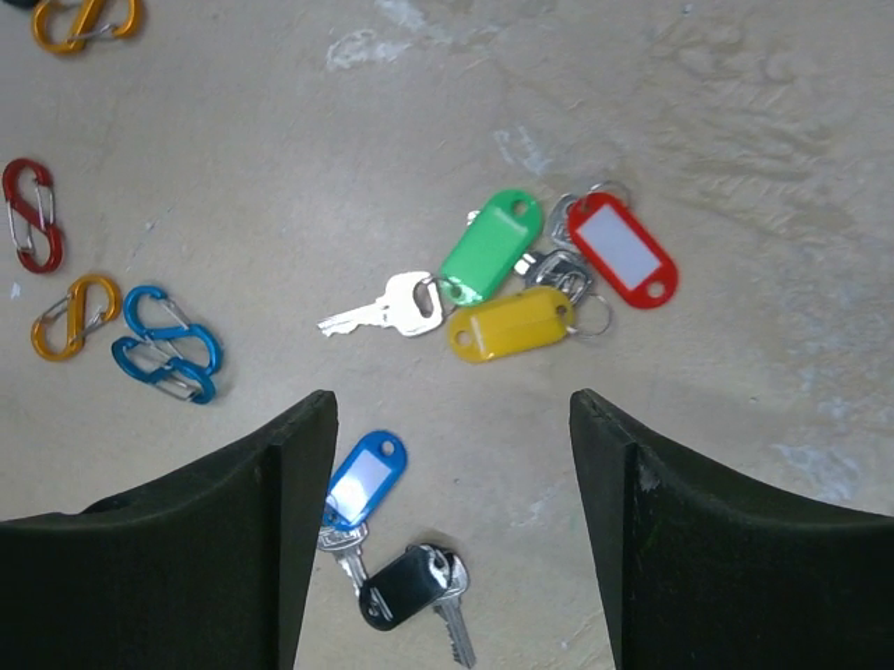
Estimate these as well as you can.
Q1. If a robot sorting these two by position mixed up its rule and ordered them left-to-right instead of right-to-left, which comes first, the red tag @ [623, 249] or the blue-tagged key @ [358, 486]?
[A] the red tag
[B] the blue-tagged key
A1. B

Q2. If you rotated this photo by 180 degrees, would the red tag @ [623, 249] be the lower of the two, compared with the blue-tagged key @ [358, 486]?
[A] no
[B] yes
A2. B

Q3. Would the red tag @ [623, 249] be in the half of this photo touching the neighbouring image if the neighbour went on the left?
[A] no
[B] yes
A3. A

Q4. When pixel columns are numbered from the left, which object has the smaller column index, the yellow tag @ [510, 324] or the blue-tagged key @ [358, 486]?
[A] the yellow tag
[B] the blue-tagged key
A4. B

